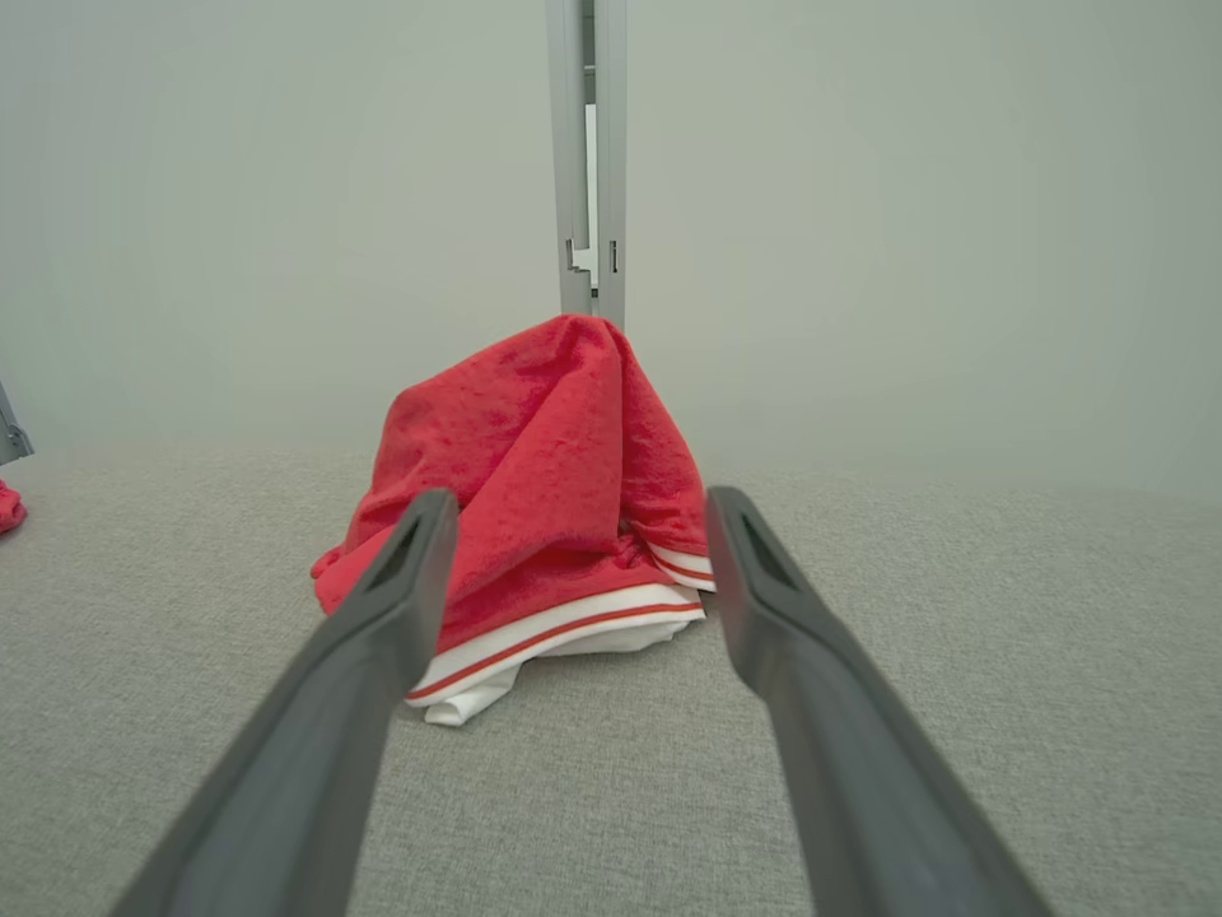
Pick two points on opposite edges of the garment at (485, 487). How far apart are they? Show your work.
Physical size ≈ 13.3 cm
Opposite edges: (434, 377), (564, 653)
Apparent size = √((564 - 434)² + (653 - 377)²) = 305 px
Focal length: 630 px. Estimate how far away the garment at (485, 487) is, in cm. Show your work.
Depth = focal length × physical size / apparent size = 630 × 13.3 / 305 = 27.5 cm
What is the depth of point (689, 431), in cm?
79.2
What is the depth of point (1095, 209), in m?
0.60
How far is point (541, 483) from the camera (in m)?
0.27
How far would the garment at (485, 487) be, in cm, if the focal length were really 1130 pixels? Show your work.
Depth = focal length × physical size / apparent size = 1130 × 13.3 / 305 = 49.3 cm
